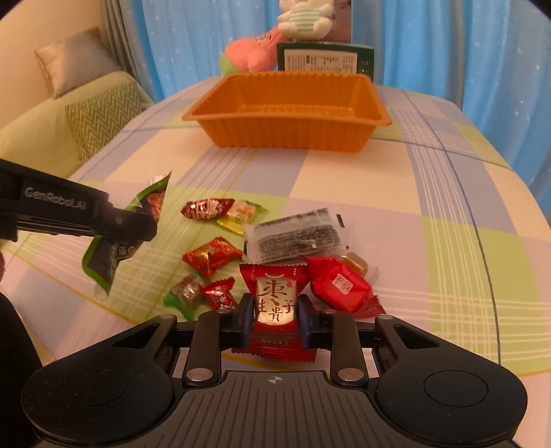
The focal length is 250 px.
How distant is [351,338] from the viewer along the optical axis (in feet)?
0.24

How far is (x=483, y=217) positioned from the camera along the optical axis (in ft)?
0.77

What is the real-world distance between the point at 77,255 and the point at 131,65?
1460 mm

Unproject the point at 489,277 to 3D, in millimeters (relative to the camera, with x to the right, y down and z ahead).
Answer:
(207, 38, 182)

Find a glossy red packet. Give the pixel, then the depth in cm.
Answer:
(274, 303), 12.8 cm

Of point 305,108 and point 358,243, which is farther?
point 305,108

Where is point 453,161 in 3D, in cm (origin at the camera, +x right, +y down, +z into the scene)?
(27.5, -11.9, 31.5)

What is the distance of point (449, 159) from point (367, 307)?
1.021 ft

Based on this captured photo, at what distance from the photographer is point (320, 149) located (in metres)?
0.33

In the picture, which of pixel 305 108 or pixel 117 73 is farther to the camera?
pixel 117 73

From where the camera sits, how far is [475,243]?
211 millimetres

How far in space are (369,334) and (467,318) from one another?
149 millimetres

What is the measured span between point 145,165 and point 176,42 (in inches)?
42.43

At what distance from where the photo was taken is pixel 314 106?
0.43 meters

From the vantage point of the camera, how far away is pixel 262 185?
290 millimetres

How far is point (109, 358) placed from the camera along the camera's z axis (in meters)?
0.06

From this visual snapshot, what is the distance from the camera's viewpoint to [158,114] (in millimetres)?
500
